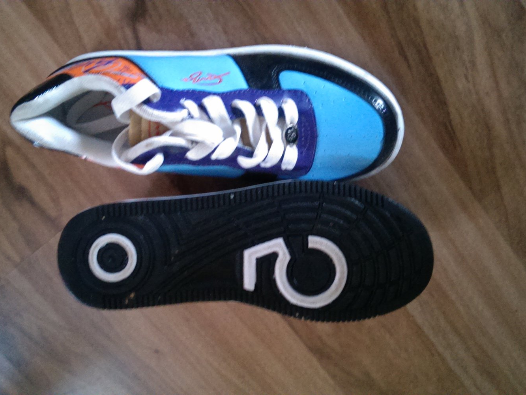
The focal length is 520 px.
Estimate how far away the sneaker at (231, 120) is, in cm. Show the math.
Opposite edges: (11, 107), (403, 117)
Real size across the line of sight: about 28.6 cm
Apparent size = sqrt((403 - 11)^2 + (117 - 107)^2) = 392 px
Distance from the camera = focal length * real size / apparent size = 520 * 28.6 / 392 = 37.9 cm
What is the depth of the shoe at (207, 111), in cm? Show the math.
Opposite edges: (10, 111), (405, 126)
Real size across the line of sight: about 28.9 cm
Apparent size = sqrt((405 - 10)^2 + (126 - 111)^2) = 395 px
Distance from the camera = focal length * real size / apparent size = 520 * 28.9 / 395 = 38.0 cm
